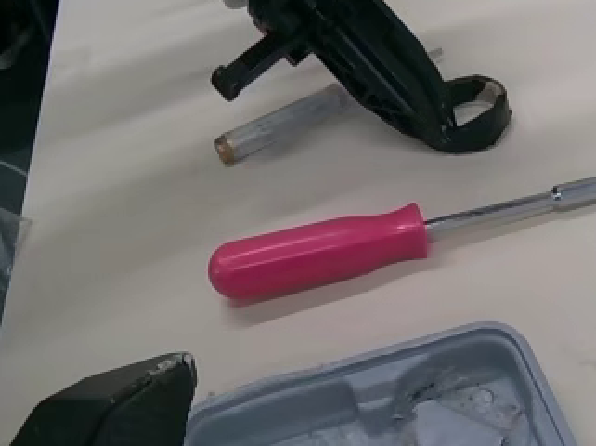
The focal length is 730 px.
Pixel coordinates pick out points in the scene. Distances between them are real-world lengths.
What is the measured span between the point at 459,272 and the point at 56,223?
215 millimetres

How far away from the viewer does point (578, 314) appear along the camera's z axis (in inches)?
10.78

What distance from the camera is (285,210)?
0.359 meters

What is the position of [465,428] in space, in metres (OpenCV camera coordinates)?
(0.057, 0.070, 0.239)

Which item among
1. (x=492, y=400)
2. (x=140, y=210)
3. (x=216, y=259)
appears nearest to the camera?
(x=492, y=400)

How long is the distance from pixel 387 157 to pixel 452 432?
17.0 centimetres

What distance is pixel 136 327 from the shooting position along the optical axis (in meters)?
0.324

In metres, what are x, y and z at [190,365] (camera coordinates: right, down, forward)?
(-0.015, 0.020, 0.105)

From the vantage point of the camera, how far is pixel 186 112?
45.0 cm

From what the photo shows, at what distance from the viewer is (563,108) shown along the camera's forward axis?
37.1 cm

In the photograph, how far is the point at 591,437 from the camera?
0.234 metres

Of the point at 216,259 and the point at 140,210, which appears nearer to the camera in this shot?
the point at 216,259

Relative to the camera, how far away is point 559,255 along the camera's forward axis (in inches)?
11.77

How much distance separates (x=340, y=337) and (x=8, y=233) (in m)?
0.196

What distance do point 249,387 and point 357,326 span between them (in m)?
0.055

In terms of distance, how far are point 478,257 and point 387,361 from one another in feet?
0.252

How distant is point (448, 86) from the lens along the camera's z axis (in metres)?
0.376

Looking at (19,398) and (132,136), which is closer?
(19,398)

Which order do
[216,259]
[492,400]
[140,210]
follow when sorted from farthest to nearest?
[140,210] → [216,259] → [492,400]

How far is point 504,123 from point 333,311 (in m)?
0.134

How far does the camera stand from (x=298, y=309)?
12.21 inches

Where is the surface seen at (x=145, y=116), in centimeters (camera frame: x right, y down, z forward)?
(-8.9, -6.2, 45.7)

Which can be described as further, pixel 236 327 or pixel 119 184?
pixel 119 184
